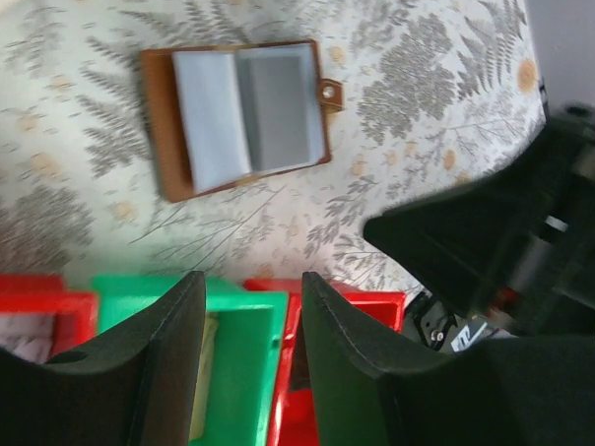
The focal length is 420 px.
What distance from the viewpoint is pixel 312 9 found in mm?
355

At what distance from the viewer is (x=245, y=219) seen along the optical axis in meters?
0.35

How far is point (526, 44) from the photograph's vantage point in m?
0.55

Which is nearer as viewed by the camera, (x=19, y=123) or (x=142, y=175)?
(x=19, y=123)

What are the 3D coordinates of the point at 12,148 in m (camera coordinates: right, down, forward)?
(-0.174, -0.046, 0.243)

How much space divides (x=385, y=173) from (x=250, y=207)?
158 millimetres

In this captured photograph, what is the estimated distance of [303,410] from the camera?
0.41 m

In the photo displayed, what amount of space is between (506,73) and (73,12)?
0.48 m

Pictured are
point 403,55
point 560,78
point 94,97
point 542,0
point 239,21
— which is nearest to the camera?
point 94,97

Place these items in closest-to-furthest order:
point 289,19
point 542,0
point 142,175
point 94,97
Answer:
point 94,97 < point 142,175 < point 289,19 < point 542,0

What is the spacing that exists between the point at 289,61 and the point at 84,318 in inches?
9.49

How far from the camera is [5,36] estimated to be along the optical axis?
233 mm

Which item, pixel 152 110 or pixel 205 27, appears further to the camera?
pixel 205 27

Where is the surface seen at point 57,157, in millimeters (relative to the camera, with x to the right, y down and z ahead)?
(-154, -42, 258)

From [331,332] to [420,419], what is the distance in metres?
0.04

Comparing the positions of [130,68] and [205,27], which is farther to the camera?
[205,27]

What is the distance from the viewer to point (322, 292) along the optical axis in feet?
0.39

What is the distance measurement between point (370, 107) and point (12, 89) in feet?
0.97

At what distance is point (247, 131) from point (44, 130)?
141 mm

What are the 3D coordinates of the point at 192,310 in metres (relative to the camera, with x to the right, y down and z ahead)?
(-0.028, 0.024, 0.112)

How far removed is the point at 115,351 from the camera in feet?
0.24

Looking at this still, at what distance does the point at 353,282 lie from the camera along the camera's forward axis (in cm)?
43.1

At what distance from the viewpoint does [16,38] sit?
236 millimetres
